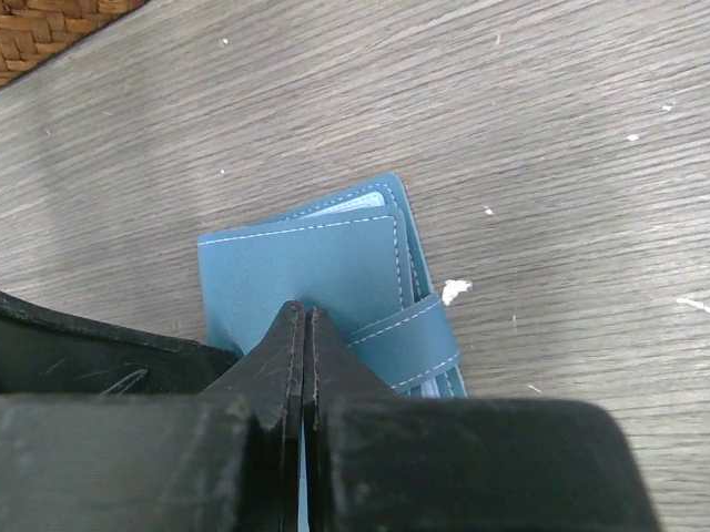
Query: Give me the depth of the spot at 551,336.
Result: roughly 14.2 cm
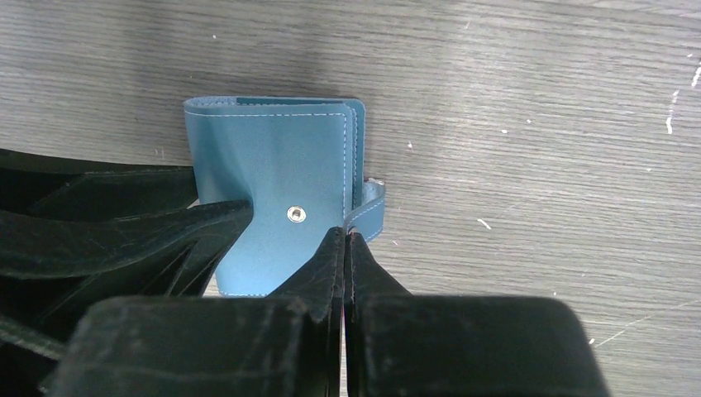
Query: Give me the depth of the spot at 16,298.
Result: roughly 7.7 cm
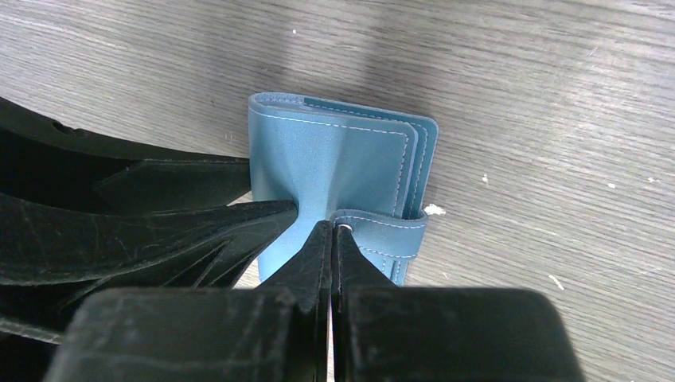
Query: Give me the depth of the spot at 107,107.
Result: roughly 19.0 cm
